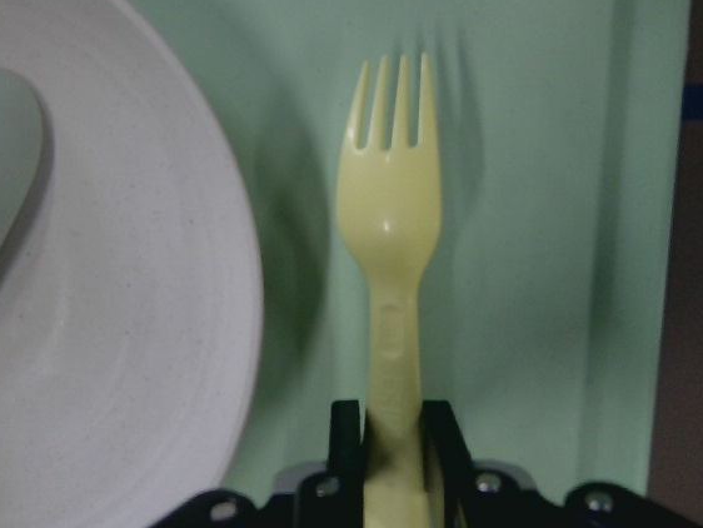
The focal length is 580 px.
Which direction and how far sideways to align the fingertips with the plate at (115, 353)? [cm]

8.1 cm left, approximately.

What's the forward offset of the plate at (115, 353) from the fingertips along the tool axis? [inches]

Still 0.6 in.

